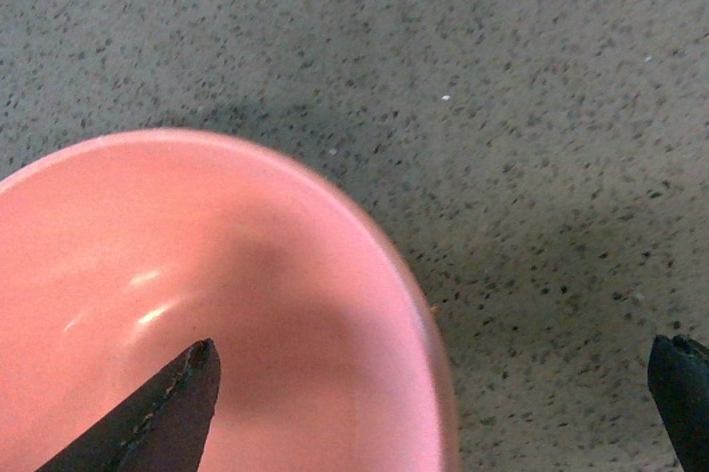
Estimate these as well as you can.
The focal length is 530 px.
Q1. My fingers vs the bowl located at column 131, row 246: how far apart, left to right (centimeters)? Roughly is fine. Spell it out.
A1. seven centimetres to the left

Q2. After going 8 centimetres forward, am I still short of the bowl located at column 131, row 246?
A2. no

